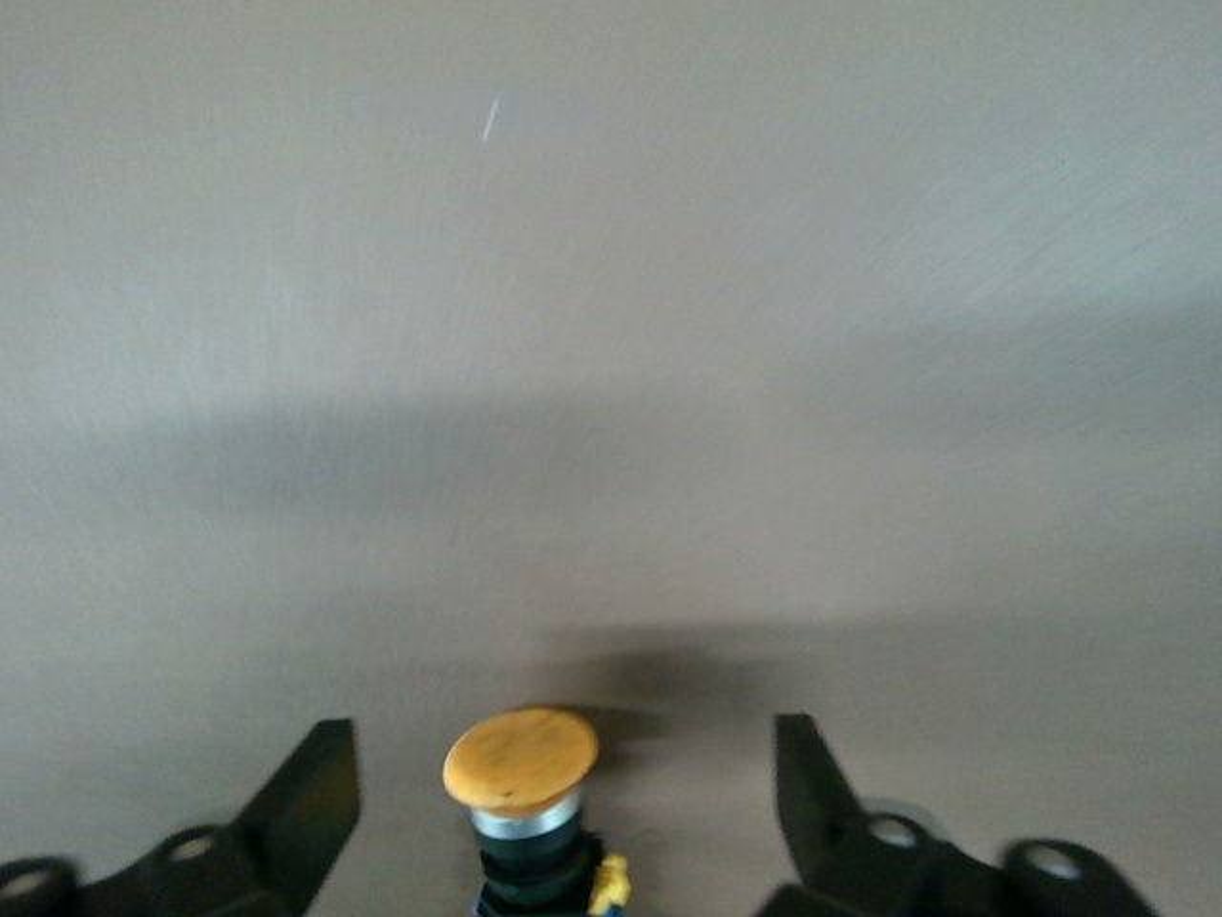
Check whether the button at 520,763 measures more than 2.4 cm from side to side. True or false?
true
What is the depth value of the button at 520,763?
approximately 182 mm
